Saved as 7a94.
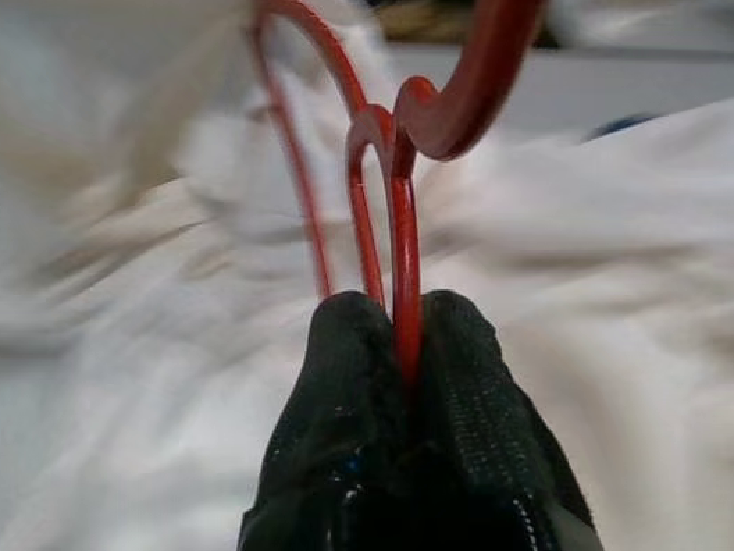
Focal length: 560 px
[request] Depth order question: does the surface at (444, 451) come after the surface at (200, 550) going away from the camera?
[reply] no
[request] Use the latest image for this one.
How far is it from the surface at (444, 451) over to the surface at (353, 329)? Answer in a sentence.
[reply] The distance of the surface at (444, 451) from the surface at (353, 329) is about 22 millimeters.
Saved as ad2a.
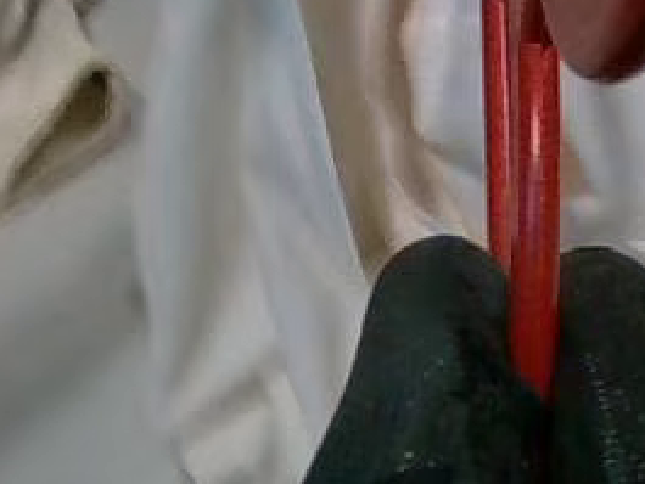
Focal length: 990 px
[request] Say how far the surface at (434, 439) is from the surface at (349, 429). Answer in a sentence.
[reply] The straight-line distance between the surface at (434, 439) and the surface at (349, 429) is 7 millimeters.
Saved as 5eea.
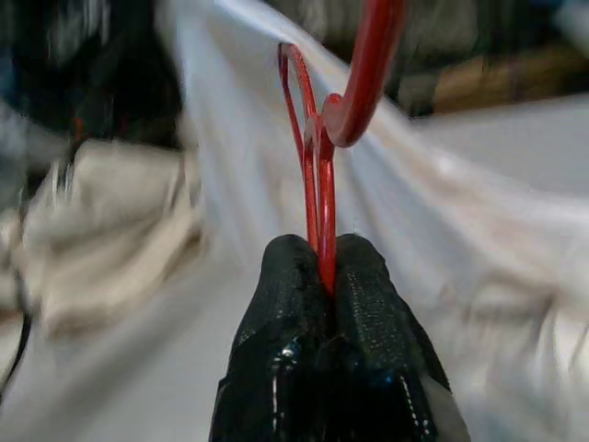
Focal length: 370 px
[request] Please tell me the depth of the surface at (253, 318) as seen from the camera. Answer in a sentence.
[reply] In this image, the depth of the surface at (253, 318) is roughly 65 millimeters.
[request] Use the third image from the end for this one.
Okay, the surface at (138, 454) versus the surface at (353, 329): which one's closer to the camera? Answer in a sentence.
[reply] For the surface at (138, 454) versus the surface at (353, 329), closer to the camera is the surface at (353, 329).
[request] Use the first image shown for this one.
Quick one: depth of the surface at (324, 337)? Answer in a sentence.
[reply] The surface at (324, 337) sits 78 millimeters from the camera.
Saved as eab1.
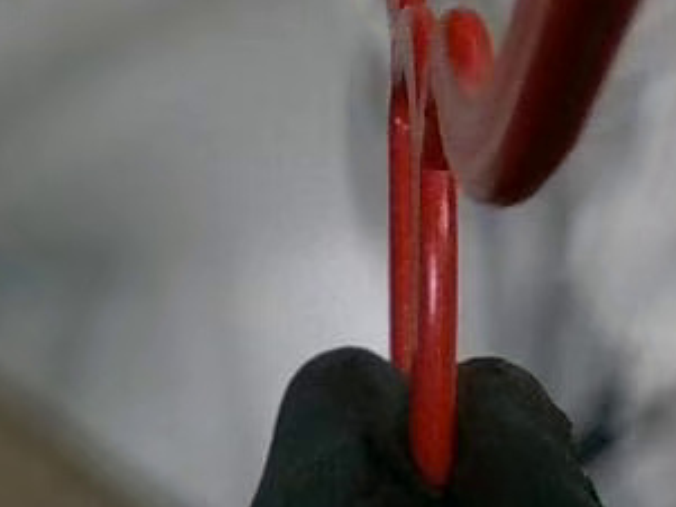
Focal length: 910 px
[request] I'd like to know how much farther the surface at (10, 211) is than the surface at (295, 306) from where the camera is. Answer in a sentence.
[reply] With the surface at (295, 306) set to zero depth, the surface at (10, 211) sits at 67 millimeters.
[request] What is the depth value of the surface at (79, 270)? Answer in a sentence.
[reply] The range from the camera to the surface at (79, 270) is 309 millimeters.
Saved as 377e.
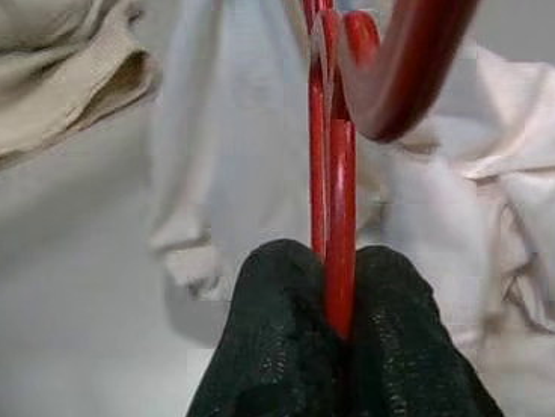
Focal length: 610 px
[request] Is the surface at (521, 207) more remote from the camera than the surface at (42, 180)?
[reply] no
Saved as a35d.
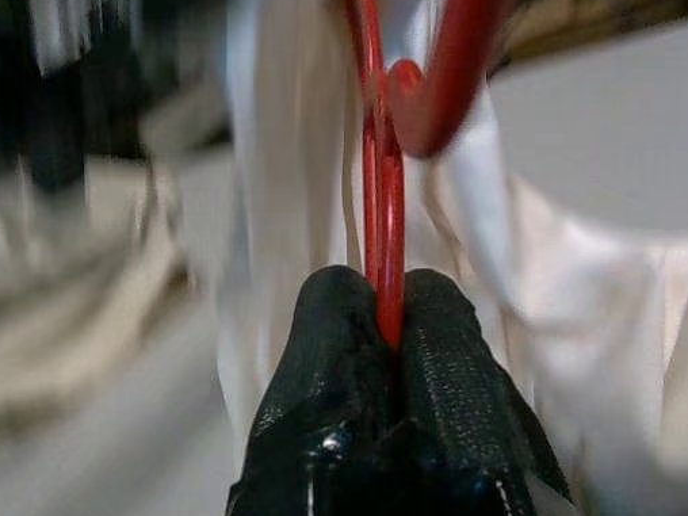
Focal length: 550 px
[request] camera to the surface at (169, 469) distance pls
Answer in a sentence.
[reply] The camera depth at the surface at (169, 469) is 360 millimeters.
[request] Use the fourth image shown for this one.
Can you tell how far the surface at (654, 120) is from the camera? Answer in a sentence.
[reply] Measured from the camera, the surface at (654, 120) is 271 millimeters away.
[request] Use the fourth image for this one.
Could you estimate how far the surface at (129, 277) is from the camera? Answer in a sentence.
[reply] The surface at (129, 277) has a depth from the camera of 301 millimeters.
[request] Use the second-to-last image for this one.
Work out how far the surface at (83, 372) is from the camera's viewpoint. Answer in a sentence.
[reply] As far as I can tell, the surface at (83, 372) is 303 millimeters from the camera.
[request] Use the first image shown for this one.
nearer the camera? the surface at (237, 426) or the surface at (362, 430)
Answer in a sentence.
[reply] Of the two, the surface at (237, 426) and the surface at (362, 430), the one nearest the camera is the surface at (362, 430).
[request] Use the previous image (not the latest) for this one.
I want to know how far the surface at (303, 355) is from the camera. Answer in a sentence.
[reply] Looking through the camera, the surface at (303, 355) is about 65 millimeters away.
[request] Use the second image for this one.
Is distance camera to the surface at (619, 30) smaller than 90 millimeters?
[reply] yes
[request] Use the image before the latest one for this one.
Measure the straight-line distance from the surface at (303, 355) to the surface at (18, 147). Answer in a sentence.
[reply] Measured point to point, the surface at (303, 355) and the surface at (18, 147) are 504 millimeters apart.
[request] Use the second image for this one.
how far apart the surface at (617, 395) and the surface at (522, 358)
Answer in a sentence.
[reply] The surface at (617, 395) and the surface at (522, 358) are 9 millimeters apart.
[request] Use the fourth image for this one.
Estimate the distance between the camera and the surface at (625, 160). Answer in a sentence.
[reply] Looking through the camera, the surface at (625, 160) is about 269 millimeters away.
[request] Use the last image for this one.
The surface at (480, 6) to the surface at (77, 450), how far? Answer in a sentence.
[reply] The estimated distance from the surface at (77, 450) to the surface at (480, 6) is 454 millimeters.
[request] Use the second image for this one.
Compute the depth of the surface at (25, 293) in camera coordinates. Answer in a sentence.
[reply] The camera sees the surface at (25, 293) at a depth of 458 millimeters.
